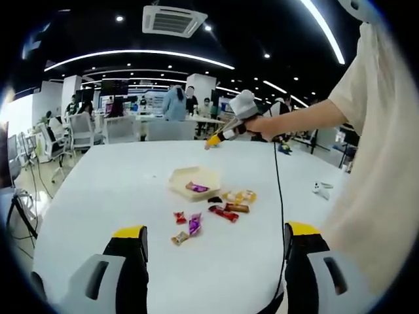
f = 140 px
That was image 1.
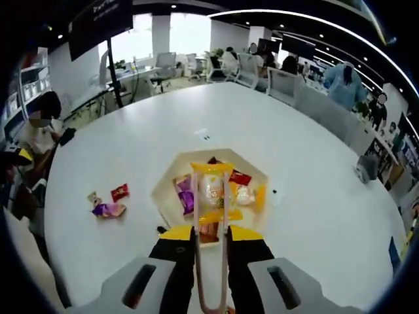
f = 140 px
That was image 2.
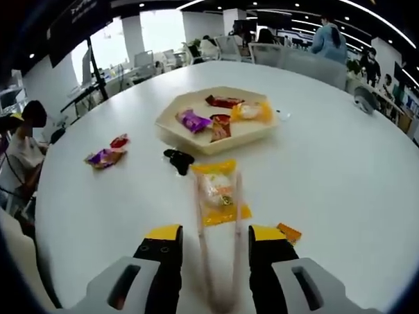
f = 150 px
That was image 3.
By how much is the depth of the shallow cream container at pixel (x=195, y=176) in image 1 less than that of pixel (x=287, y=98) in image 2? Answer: 71.3 cm
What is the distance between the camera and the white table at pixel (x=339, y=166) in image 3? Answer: 16.0 cm
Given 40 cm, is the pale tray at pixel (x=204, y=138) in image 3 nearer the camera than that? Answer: Yes
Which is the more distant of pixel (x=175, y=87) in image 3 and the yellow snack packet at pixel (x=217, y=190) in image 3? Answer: Pixel (x=175, y=87) in image 3
